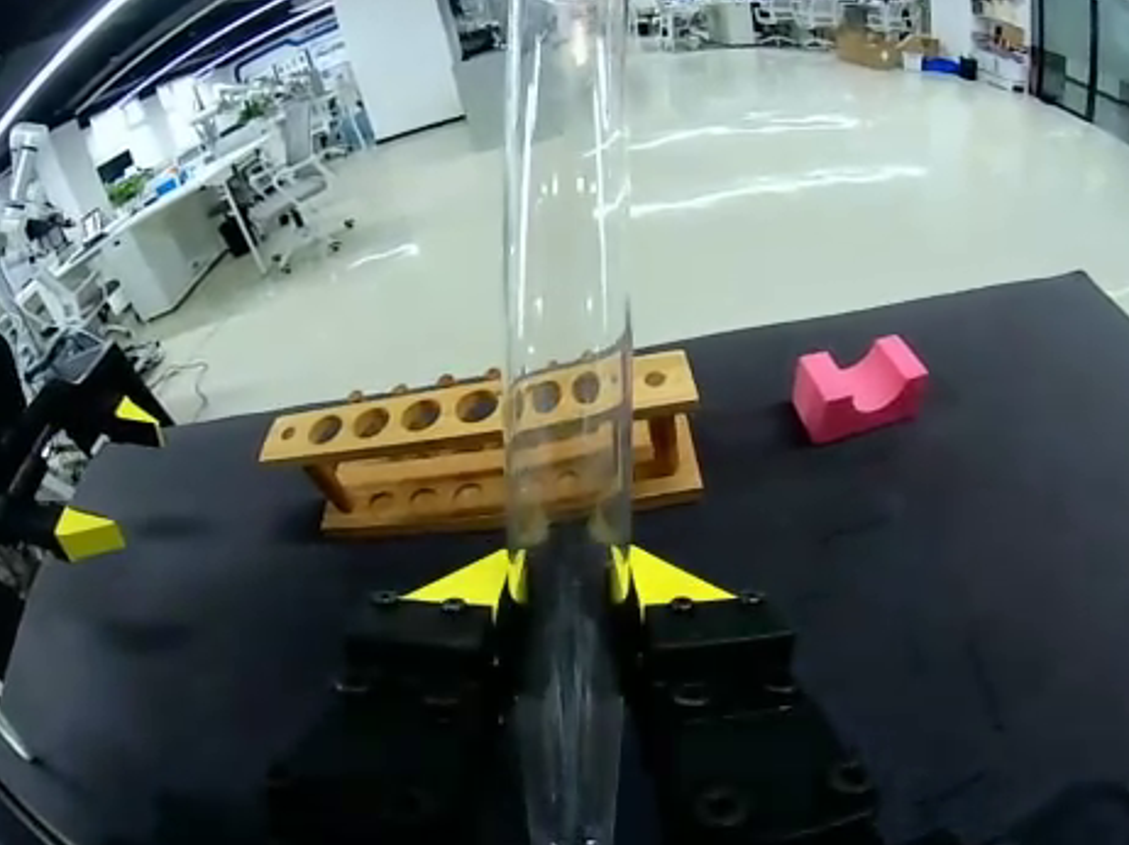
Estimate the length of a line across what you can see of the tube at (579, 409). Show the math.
Actual span ≈ 2.1 cm
Edge pixels: (507, 409), (631, 409)
Span in the image = 631 − 507 = 124 px
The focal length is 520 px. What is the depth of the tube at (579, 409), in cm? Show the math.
Depth = focal length × actual span / span in the image = 520 × 2.1 / 124 = 8.8 cm
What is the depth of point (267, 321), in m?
2.254
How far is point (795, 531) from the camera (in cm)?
25.3
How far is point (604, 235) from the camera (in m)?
0.081
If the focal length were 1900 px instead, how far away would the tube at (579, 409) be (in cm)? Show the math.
Depth = focal length × actual span / span in the image = 1900 × 2.1 / 124 = 32.2 cm
